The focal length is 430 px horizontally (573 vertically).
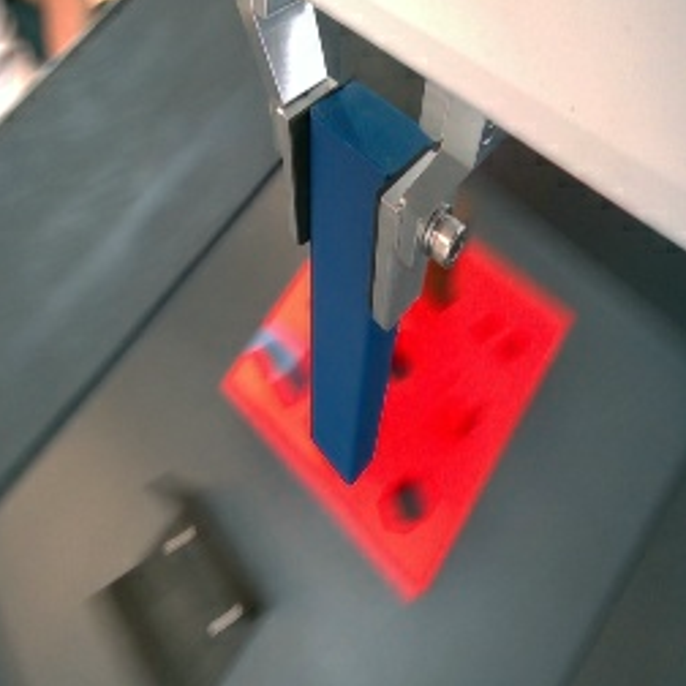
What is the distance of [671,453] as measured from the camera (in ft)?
1.291

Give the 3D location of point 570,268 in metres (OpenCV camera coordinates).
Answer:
(0.244, -0.061, 0.459)

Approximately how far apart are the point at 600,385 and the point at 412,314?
0.192 m

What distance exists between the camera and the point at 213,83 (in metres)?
0.509

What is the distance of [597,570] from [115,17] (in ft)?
2.111

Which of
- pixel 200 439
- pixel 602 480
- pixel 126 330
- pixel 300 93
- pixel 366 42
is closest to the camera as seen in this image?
pixel 300 93

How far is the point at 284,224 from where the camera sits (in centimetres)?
52.6

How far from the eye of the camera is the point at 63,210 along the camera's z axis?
0.462 metres

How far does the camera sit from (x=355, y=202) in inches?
5.10

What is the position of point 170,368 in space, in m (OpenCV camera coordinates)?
(-0.201, 0.023, 0.489)

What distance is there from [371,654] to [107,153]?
48.2 centimetres

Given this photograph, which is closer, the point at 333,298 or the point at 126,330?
the point at 333,298

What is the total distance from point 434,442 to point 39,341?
43.5 centimetres

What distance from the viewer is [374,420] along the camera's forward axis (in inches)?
8.72

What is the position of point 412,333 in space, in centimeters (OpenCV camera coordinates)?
(6.6, -0.7, 40.8)

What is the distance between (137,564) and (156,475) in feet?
0.226

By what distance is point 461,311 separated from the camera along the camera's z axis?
0.408m

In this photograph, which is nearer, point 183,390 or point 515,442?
point 515,442

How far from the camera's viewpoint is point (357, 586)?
39.6 centimetres

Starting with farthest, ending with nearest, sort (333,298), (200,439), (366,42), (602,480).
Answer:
1. (366,42)
2. (200,439)
3. (602,480)
4. (333,298)

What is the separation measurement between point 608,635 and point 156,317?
20.24 inches

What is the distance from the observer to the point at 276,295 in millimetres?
498

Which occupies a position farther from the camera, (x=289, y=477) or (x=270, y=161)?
(x=270, y=161)
